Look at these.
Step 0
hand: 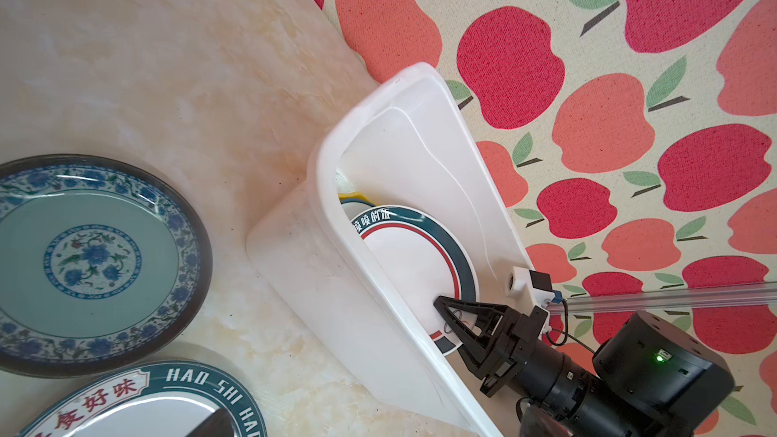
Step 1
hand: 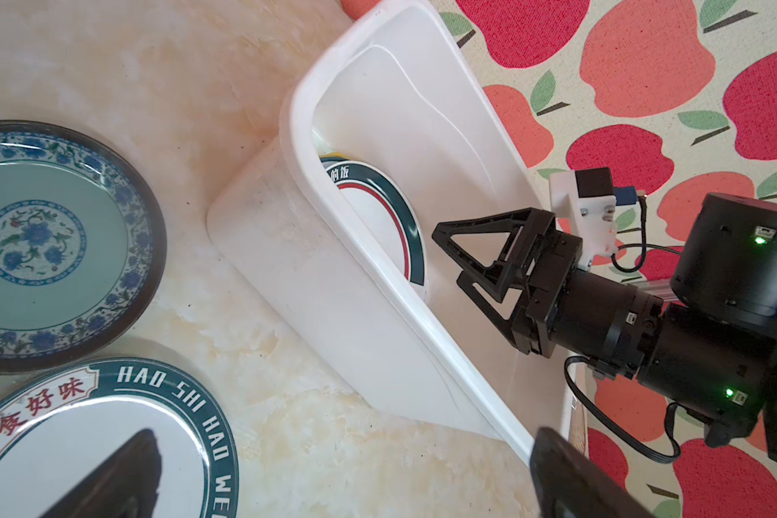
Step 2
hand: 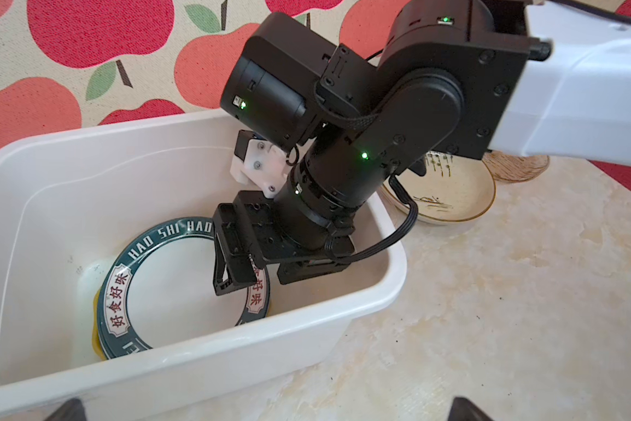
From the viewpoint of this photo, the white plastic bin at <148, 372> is 0.227 metres away.
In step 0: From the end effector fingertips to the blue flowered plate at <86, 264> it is 0.258 metres.
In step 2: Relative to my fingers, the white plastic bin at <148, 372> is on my left.
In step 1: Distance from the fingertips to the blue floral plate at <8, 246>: 0.265 metres.
